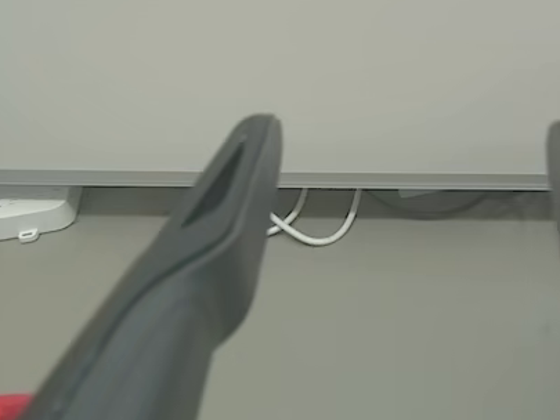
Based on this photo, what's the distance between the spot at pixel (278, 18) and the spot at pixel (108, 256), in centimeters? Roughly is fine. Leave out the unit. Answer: 34
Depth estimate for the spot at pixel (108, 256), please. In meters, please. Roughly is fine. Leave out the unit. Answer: 0.79
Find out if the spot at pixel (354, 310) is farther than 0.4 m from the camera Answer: Yes.
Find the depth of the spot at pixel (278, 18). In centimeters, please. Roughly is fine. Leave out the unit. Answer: 60
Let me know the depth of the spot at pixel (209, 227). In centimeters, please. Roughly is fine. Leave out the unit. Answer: 9
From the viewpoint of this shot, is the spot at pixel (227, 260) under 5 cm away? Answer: No.
